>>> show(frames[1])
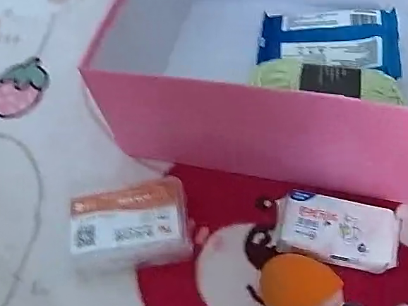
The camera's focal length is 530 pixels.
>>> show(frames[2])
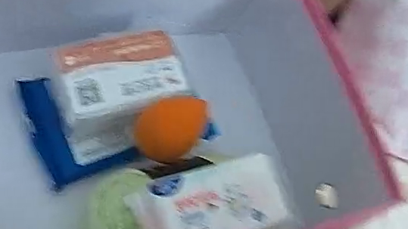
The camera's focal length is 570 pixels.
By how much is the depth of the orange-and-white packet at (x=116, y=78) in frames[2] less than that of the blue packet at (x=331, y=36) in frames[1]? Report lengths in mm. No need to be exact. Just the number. 56
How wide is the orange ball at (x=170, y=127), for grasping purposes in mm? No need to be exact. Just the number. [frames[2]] 46
